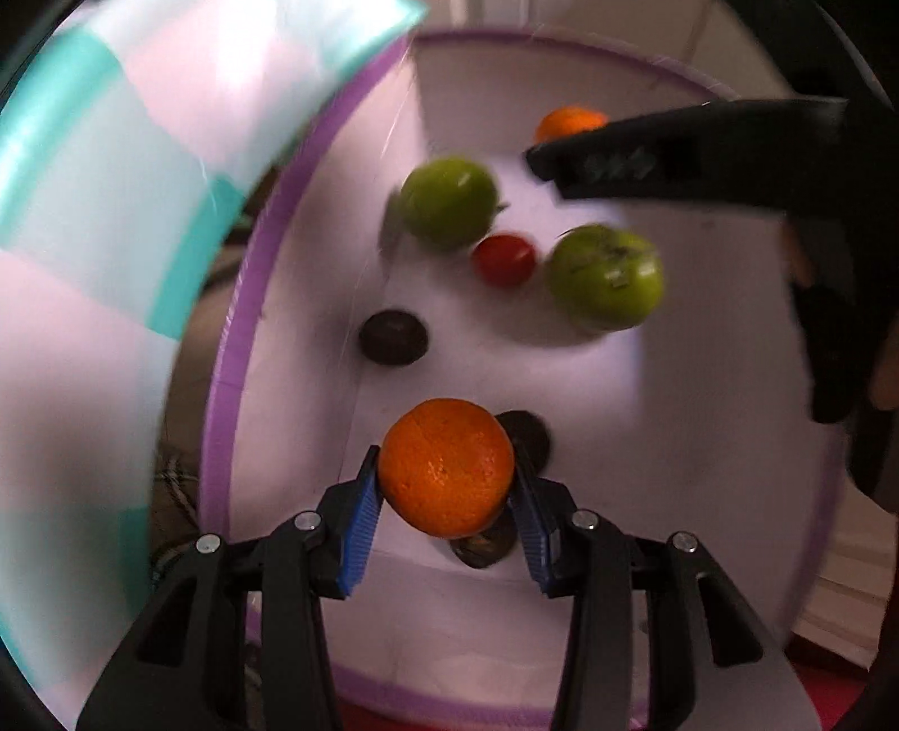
**Question:** What gripper opening do I need for the small red tomato at (502, 260) in millimeters? No need to be exact.
**Answer:** I'd estimate 35mm.

**Question:** Give me the depth of the small red tomato at (502, 260). Measure in millimeters. No need to be exact.
**Answer:** About 171mm.

**Question:** The orange mandarin at (446, 468) — how wide is it in reality in millimeters? No need to be exact.
**Answer:** Approximately 41mm.

